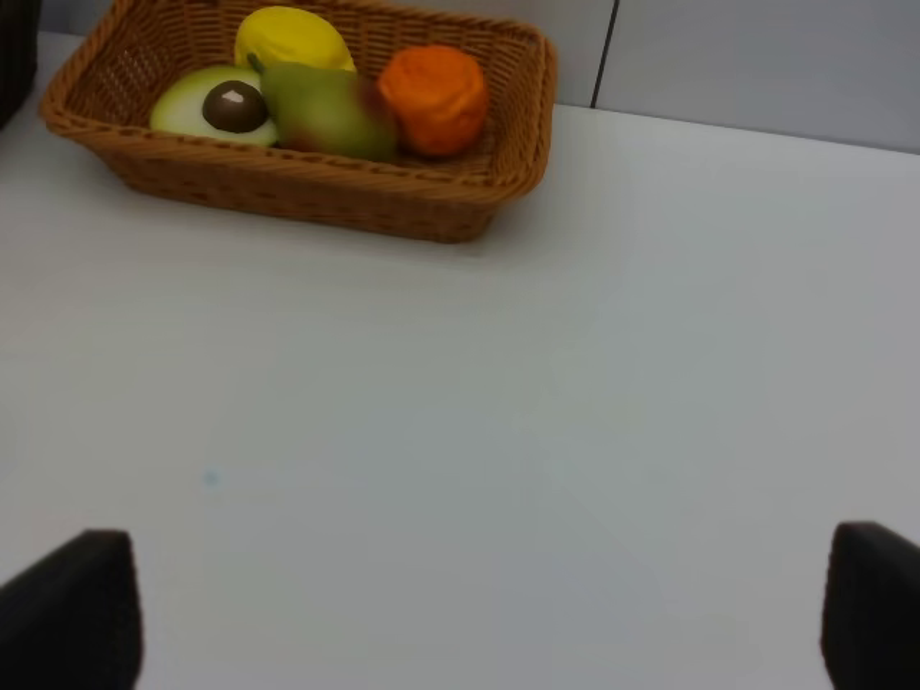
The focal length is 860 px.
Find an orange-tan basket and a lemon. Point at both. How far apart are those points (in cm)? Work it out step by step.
Orange-tan basket: at (289, 189), depth ≈ 51.4 cm
Lemon: at (295, 35), depth ≈ 56.1 cm
Gap in the image plane ≈ 10.7 cm
Depth gap = 56.1 - 51.4 = 4.7 cm
Distance = √(gap in the image plane² + depth gap²) = √(10.7² + 4.7²) = 11.7 cm
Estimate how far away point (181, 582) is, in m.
0.387
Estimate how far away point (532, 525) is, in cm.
42.1
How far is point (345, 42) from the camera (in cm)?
62.1
